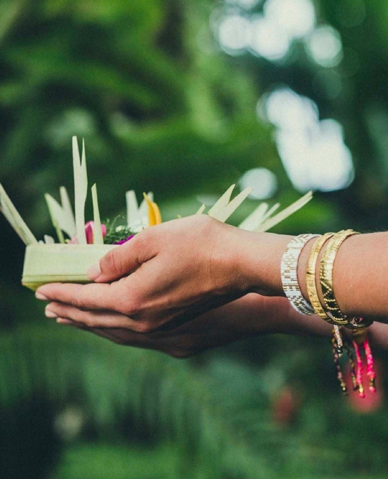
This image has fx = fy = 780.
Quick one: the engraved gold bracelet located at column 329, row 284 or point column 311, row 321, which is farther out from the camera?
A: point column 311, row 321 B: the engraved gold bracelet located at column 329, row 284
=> A
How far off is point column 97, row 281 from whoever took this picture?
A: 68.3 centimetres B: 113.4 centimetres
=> A
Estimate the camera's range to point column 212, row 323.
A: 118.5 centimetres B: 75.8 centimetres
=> B
